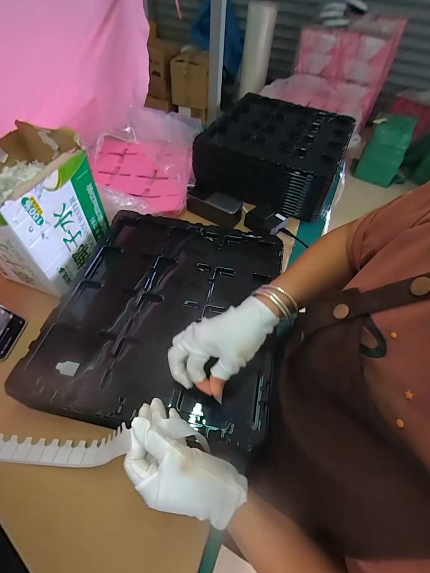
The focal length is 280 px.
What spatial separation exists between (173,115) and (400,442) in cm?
83.9

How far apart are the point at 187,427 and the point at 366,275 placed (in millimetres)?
258

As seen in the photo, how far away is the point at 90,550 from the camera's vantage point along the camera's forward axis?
13.54 inches

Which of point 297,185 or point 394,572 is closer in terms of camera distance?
point 394,572

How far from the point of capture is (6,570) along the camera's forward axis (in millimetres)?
289

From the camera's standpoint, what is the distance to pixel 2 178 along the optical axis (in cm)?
47.5

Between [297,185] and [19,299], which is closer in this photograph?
[19,299]

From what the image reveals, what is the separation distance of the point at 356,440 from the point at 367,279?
153 mm

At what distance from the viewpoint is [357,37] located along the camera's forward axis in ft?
6.863

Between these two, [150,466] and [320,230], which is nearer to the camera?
[150,466]

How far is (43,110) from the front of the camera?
2.521 ft

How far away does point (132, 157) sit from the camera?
796mm

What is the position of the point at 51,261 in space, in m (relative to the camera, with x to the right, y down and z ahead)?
(-0.269, -0.041, 0.465)

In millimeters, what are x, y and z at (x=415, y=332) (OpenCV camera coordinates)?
(164, 37, 231)

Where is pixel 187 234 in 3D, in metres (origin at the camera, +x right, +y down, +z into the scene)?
(-0.054, -0.101, 0.551)

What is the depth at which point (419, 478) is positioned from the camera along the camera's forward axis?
20.4 cm

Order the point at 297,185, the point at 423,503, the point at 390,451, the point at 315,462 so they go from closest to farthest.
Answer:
the point at 423,503 < the point at 390,451 < the point at 315,462 < the point at 297,185

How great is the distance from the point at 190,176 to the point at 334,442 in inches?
26.56

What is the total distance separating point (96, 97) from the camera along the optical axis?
31.00 inches

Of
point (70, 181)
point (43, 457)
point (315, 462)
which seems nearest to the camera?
point (315, 462)

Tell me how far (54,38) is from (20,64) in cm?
11.0

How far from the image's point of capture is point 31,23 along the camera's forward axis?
60.8 centimetres

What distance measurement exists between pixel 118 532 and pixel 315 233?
71.0cm
